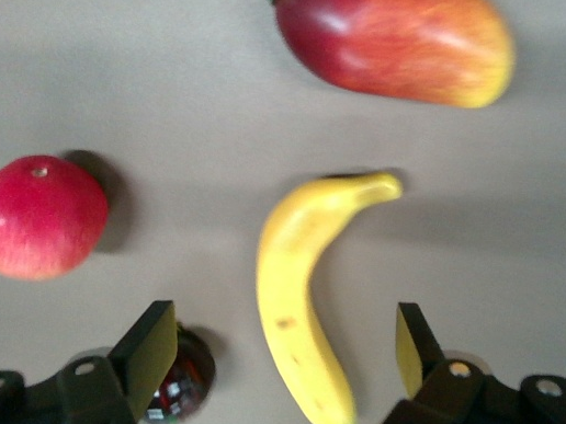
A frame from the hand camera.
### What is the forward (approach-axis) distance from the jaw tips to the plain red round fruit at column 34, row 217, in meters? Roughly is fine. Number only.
0.09

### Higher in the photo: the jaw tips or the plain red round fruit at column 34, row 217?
The plain red round fruit at column 34, row 217.

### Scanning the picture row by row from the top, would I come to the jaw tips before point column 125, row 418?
Yes.

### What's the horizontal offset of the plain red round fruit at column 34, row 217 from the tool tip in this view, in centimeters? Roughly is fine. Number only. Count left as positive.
15

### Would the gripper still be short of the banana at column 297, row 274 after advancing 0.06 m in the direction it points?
Yes.

